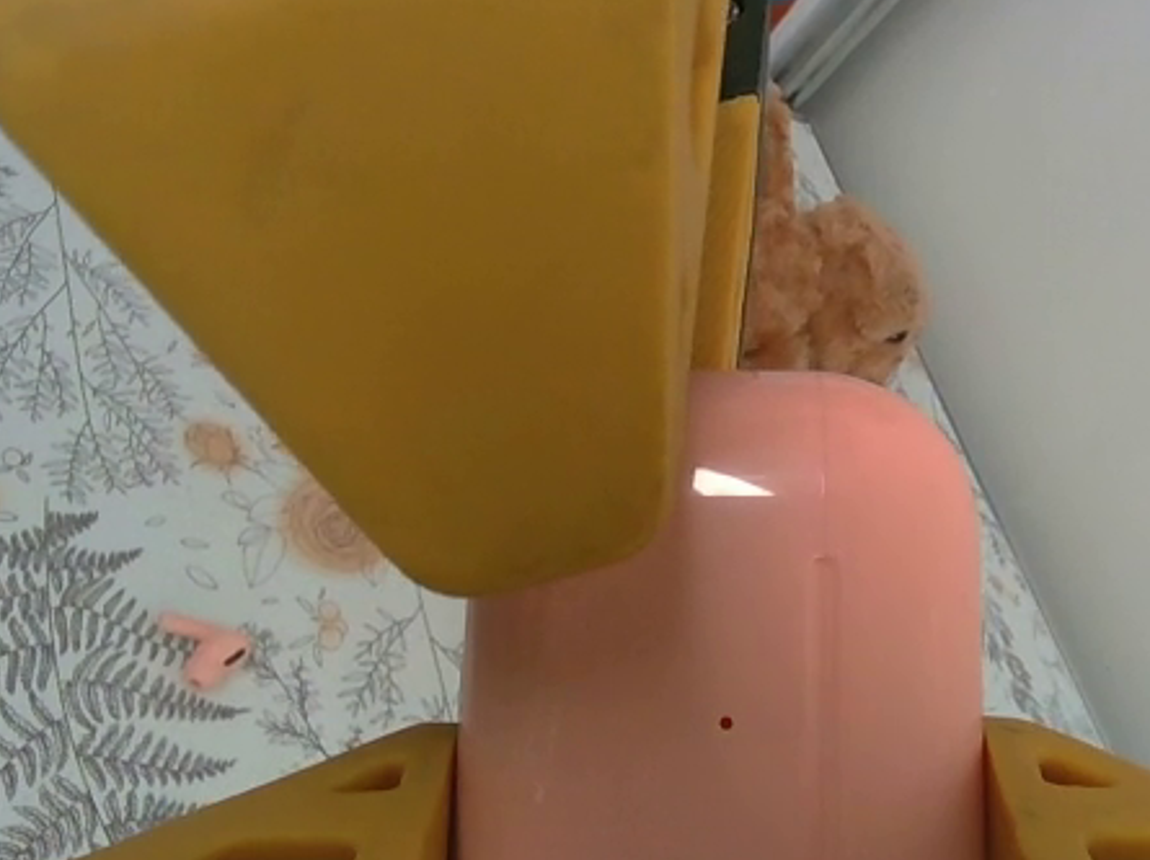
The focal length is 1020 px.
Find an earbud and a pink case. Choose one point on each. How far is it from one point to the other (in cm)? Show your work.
Earbud: at (220, 646), depth ≈ 34.6 cm
Pink case: at (724, 781), depth ≈ 7.9 cm
Difference in the image plane ≈ 17.7 cm
Depth difference = 34.6 − 7.9 = 26.7 cm
Total distance = √(difference in the image plane² + depth difference²) = √(17.7² + 26.7²) = 32.0 cm
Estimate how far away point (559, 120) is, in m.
0.05
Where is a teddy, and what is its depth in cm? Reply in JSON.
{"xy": [833, 298], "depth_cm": 58.9}
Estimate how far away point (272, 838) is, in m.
0.07
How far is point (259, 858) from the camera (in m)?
0.07
